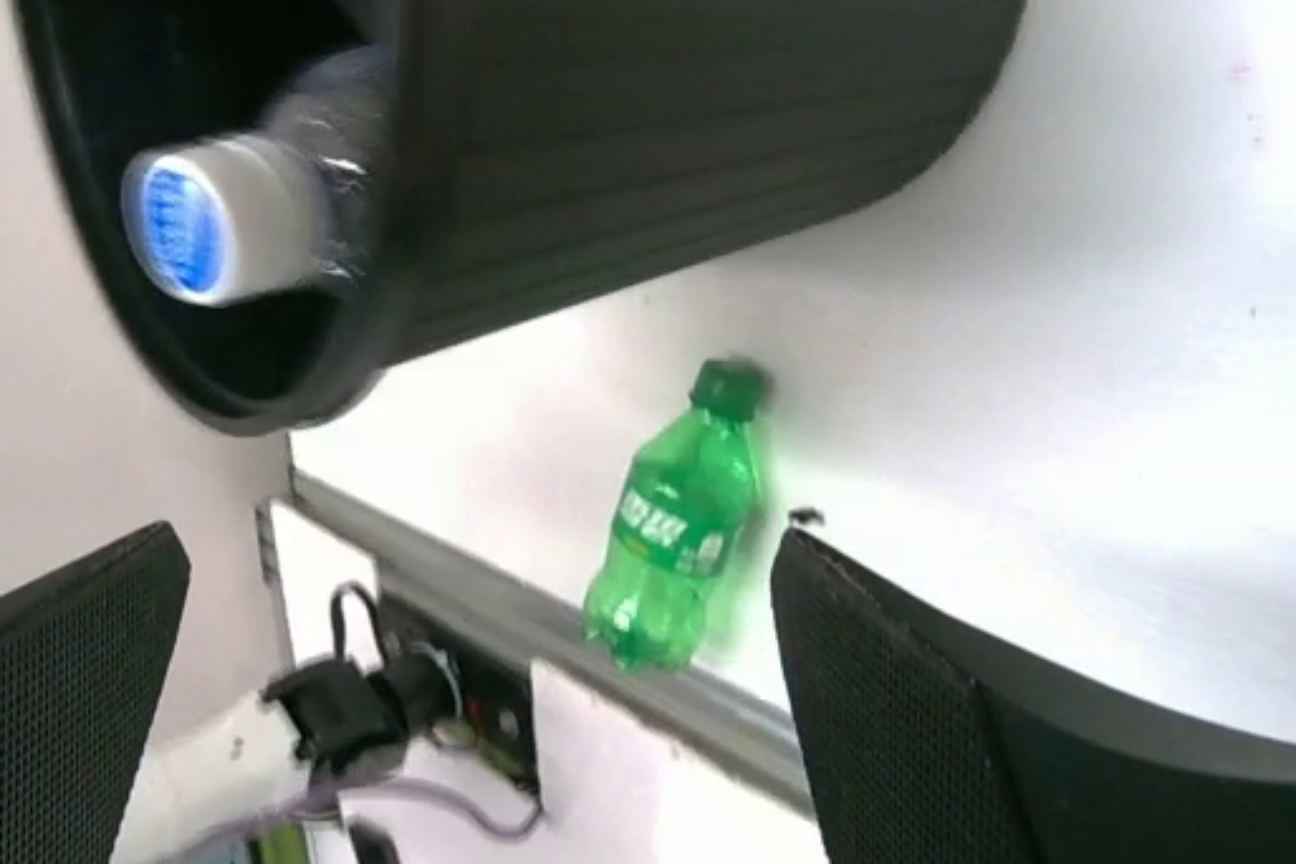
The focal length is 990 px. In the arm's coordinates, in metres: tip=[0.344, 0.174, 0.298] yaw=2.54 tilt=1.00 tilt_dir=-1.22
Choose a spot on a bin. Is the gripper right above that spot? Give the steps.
Bin: pixel (721, 39)
Spot straight below the gripper: (1199, 286)
Offset right in the image ≈ -0.051 m
Offset up in the image ≈ 0.071 m
Image right, in the arm's axes = (cos(yaw), sin(yaw)) = (cos(2.54), sin(2.54)) = (-0.824, 0.566)
Image up, in the arm's axes = (-sin(yaw), cos(yaw)) = (-0.566, -0.824)
Move = offset right · image right + offset up · image up = -0.051 · (-0.824, 0.566) + 0.071 · (-0.566, -0.824) = (0.002, -0.087) m
Target = tip + move = (0.344, 0.174) + (0.002, -0.087) = (0.346, 0.087) m
Length of the move = √(0.002² + (-0.087)²) = 0.087 m
Lined up (within 0.02 m)? 0.087 ≥ 0.02, so no
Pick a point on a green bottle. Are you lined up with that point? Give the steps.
Green bottle: pixel (670, 531)
Spot straight below the gripper: (1199, 286)
Offset right in the image ≈ -0.169 m
Offset up in the image ≈ -0.140 m
Image right, in the arm's axes = (cos(yaw), sin(yaw)) = (cos(2.54), sin(2.54)) = (-0.824, 0.566)
Image up, in the arm's axes = (-sin(yaw), cos(yaw)) = (-0.566, -0.824)
Move = offset right · image right + offset up · image up = -0.169 · (-0.824, 0.566) + (-0.140) · (-0.566, -0.824) = (0.218, 0.020) m
Target = tip + move = (0.344, 0.174) + (0.218, 0.020) = (0.562, 0.194) m
Length of the move = √(0.218² + 0.020²) = 0.219 m
Lined up (within 0.02 m)? 0.219 ≥ 0.02, so no
